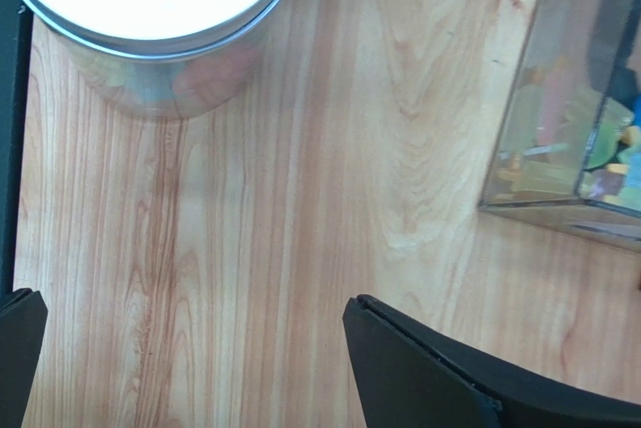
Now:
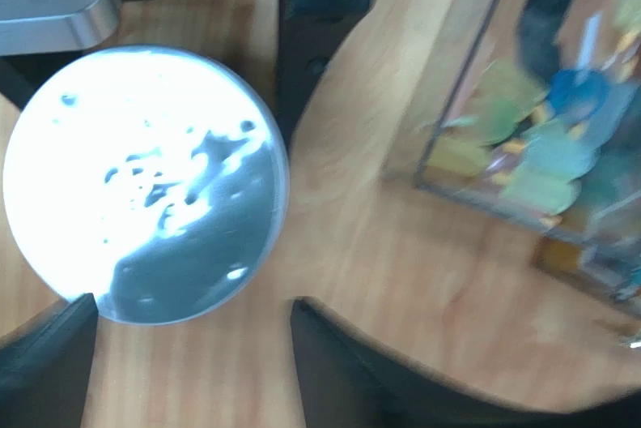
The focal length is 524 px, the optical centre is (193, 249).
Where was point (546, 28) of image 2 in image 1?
[617, 54]
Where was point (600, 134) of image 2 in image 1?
out of view
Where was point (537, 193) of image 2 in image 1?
out of view
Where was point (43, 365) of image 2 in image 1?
on the gripper
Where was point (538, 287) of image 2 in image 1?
out of view
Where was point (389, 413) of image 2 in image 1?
on the gripper
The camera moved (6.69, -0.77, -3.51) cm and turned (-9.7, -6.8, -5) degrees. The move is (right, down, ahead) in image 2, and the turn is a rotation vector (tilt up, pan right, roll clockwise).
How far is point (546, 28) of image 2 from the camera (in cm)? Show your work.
In image 1: (617, 54)
Lens distortion: small
Corrected for the turn = (617, 54) rotated by (9.7, 6.8, 5) degrees = (799, -37)
Parallax in x = 799 - 546 = 253 px
Pixels from centre = 799 - 193 = 606 px
Depth = (focal length * move right - pixels from centre * move ahead) / parallax = (524 * 6.69 - 606 * (-3.51)) / 253 = (3505.56 - (-2127.06)) / 253 = 5632.62 / 253 = 22.3 cm
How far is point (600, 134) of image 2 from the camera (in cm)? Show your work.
In image 1: out of view, so can't triangulate
Depth by eye: about 21.5 cm
